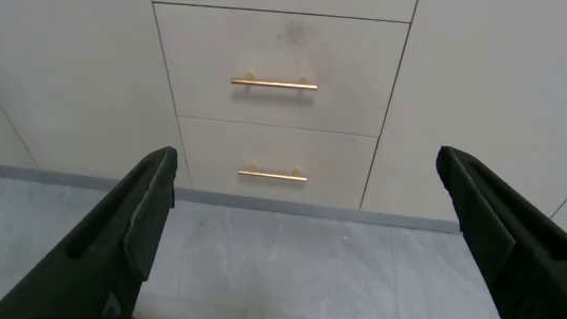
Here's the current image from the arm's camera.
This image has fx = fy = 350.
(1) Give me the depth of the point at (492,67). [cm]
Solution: Its depth is about 59.2 centimetres.
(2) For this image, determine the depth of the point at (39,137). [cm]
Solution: That's 87.3 centimetres.
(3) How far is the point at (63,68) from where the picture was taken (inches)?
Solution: I'd say 27.4 inches.
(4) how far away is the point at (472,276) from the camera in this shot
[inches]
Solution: About 31.3 inches from the camera.
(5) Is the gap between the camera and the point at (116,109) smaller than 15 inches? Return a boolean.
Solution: false
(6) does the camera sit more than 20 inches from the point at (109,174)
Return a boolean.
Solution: true
